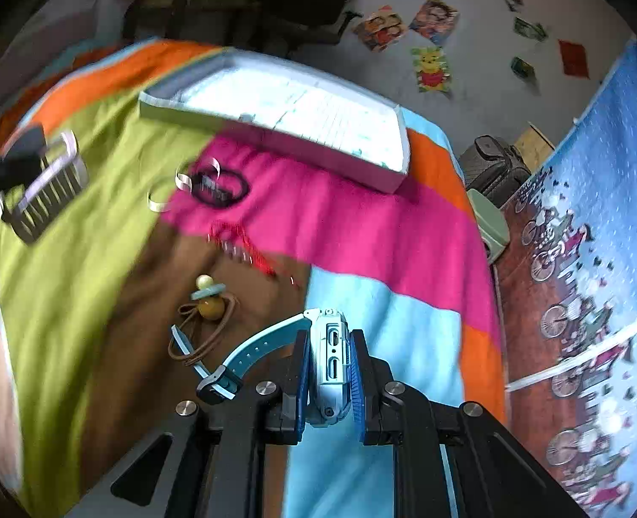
Find the depth of the blue smartwatch at pixel 331,359. I need it in inches.
=> 4.0
Estimate how far the blue smartwatch at pixel 331,359 lies from point 379,295 in the physical scene. I need it in inches.
=> 5.3
So how far away from us is point 128,399 in this picture in inches?
=> 4.9
Which is closest to the camera between point 279,457 and point 470,371?
=> point 279,457
